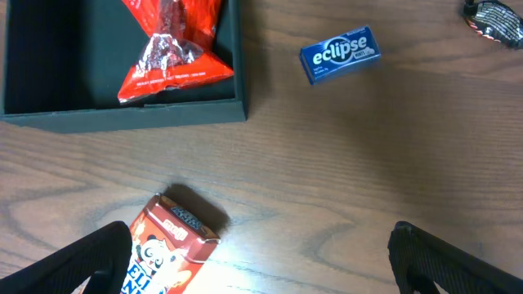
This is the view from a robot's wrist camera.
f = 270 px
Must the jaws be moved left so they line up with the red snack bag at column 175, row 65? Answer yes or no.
yes
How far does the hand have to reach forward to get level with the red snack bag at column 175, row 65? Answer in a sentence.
To be level with the red snack bag at column 175, row 65, the gripper must still advance 18 centimetres.
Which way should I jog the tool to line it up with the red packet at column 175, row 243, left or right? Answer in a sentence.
Relative to my fingers, the red packet at column 175, row 243 is on my left.
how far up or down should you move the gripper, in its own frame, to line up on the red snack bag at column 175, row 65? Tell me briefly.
Move 4 centimetres up.
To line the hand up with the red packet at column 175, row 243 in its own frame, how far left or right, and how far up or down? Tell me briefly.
Shift 7 centimetres left and 10 centimetres down.
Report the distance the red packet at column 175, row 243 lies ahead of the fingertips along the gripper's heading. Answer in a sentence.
The gripper's remaining advance to be level with the red packet at column 175, row 243 is 10 centimetres.
